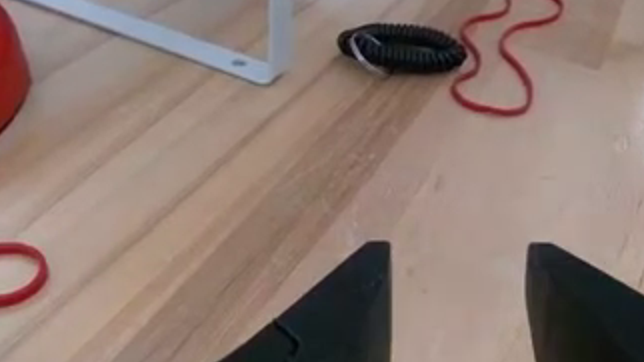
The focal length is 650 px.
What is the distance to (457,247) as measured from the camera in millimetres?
217

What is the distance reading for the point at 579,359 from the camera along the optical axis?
0.079 meters

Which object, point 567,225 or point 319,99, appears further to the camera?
point 319,99

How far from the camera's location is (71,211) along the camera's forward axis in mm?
224

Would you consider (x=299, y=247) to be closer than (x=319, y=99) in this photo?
Yes

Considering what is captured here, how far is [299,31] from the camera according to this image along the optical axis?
32.4cm

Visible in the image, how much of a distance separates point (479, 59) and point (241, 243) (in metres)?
0.164

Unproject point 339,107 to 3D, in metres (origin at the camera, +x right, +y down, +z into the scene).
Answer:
(0.008, -0.032, 0.277)

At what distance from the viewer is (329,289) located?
0.289 feet

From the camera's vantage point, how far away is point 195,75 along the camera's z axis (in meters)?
0.290

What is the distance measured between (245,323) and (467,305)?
6.7 cm

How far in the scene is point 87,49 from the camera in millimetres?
302

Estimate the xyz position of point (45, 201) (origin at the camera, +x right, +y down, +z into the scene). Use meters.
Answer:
(-0.091, 0.006, 0.227)

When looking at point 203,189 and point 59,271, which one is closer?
point 59,271

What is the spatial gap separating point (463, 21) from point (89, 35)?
0.187 m

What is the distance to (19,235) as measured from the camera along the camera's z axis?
216 mm

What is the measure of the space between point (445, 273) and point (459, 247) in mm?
14
